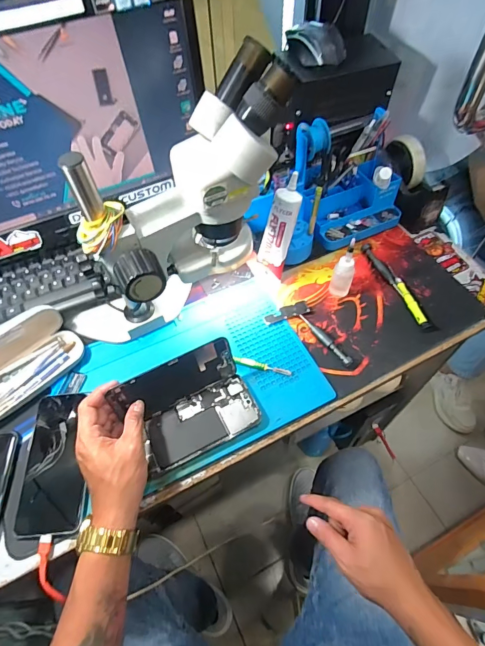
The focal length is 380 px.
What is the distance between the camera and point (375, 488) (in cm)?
60.8

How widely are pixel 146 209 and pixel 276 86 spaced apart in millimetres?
194

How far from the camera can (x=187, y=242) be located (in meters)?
0.517

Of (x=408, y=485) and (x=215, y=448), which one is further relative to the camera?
(x=408, y=485)

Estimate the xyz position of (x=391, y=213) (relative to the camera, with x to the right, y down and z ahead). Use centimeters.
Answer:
(25.6, -18.8, 65.1)

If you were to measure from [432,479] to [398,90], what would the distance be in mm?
1077

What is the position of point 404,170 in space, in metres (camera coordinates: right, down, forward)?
(0.274, -0.258, 0.641)

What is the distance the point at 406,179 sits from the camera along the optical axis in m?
0.645

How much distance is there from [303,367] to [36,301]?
15.37 inches

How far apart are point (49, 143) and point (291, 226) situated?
0.322 metres

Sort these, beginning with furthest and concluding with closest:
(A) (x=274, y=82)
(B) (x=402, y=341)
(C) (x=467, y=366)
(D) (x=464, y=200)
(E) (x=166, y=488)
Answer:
(C) (x=467, y=366) → (D) (x=464, y=200) → (B) (x=402, y=341) → (E) (x=166, y=488) → (A) (x=274, y=82)

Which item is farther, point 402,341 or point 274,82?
point 402,341

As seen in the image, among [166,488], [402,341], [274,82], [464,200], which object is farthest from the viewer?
[464,200]

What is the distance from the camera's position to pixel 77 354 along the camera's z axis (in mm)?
542

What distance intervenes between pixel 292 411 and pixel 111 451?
226 mm

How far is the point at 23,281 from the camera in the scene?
1.822ft

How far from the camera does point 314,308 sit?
57.6 centimetres

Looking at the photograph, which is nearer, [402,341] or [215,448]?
[215,448]

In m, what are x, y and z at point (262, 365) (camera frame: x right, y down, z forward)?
(0.027, 0.059, 0.526)

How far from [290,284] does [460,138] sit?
374 millimetres

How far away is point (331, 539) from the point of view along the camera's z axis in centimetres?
42.3

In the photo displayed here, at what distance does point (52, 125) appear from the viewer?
44.3 centimetres

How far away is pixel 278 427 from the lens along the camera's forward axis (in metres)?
0.489
